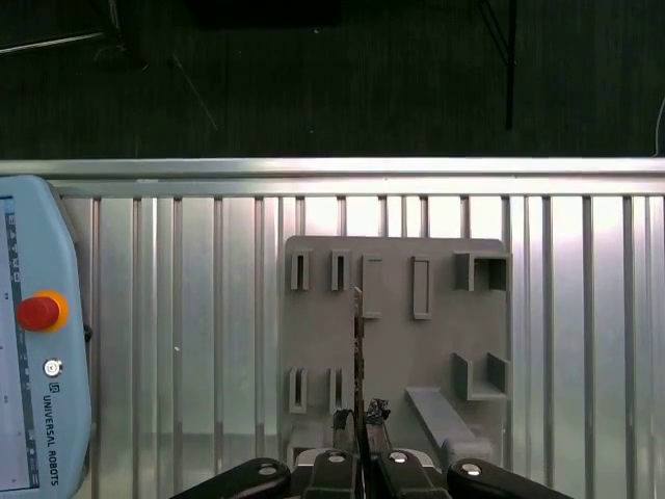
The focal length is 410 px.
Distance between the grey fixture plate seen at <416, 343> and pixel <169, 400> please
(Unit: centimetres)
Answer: My estimate is 24.3 centimeters.
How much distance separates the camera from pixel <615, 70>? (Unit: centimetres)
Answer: It's about 121.7 centimeters away.
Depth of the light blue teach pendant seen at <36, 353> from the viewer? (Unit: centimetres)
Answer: Close to 35.9 centimeters.
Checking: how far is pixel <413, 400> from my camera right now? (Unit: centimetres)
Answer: Estimated at 35.8 centimeters.
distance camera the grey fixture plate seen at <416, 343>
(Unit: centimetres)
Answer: Depth: 38.8 centimeters.
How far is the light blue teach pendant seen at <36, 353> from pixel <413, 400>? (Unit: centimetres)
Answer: roughly 33.4 centimeters
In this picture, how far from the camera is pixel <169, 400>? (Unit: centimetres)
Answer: Looks like 39.5 centimeters.
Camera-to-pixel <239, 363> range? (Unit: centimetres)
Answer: Depth: 39.4 centimeters.
